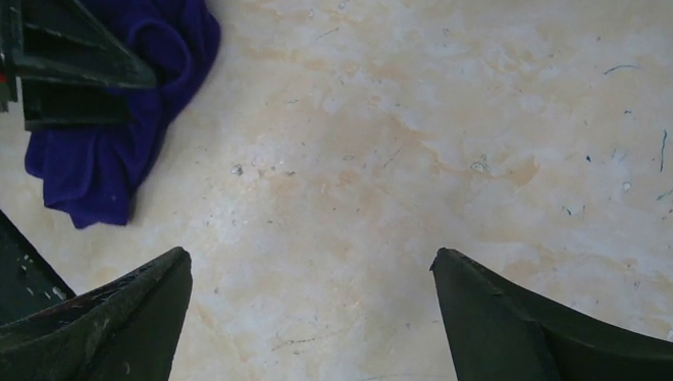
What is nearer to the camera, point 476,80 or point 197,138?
point 476,80

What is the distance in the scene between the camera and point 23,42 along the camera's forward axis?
248 mm

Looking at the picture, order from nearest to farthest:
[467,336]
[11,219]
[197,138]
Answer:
[467,336] → [197,138] → [11,219]

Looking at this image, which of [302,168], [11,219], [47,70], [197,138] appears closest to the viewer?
[47,70]

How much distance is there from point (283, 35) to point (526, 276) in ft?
0.785

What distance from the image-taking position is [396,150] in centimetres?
29.8

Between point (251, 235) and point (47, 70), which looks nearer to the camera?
point (47, 70)

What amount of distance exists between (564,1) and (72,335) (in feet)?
1.043

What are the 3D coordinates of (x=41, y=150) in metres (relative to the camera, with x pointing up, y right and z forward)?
(0.032, -0.237, 0.347)

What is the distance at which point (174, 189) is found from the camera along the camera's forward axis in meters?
0.341

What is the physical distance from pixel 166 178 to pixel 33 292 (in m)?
0.156

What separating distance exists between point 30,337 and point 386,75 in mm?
272

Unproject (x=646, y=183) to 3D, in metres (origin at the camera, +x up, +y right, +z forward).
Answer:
(0.004, 0.180, 0.256)

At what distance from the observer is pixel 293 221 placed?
0.311 meters

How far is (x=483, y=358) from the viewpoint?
10.6 cm

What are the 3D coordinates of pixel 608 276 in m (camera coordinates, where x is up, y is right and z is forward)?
(-0.050, 0.157, 0.255)

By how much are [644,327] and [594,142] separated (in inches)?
4.29

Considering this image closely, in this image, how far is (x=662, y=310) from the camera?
0.245m

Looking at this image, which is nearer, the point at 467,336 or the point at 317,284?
the point at 467,336

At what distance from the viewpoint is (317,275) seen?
301 millimetres

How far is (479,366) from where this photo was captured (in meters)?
0.109

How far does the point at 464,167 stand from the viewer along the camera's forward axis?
0.935 ft
